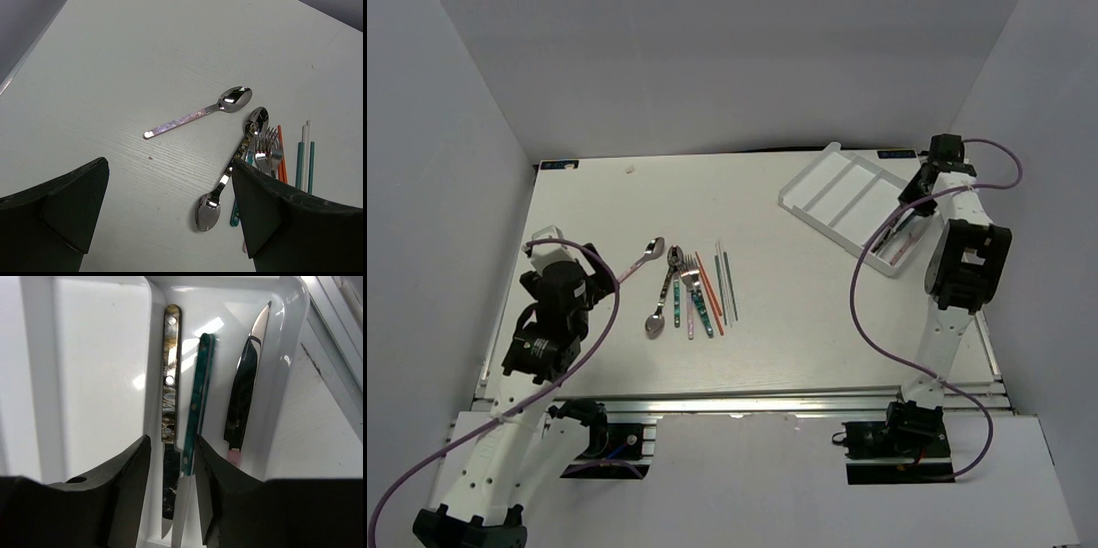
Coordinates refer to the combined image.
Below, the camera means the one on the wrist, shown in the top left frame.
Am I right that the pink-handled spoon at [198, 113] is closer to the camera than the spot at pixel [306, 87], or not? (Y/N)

Y.

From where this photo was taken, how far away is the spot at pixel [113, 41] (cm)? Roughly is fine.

Close to 40 cm.

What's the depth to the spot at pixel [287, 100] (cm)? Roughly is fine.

Maybe 44 cm.

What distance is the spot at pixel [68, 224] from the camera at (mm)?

Its depth is about 96 mm.

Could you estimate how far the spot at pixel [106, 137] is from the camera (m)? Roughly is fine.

Somewhere near 0.36 m.

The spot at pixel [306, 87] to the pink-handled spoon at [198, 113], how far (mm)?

approx 253 mm

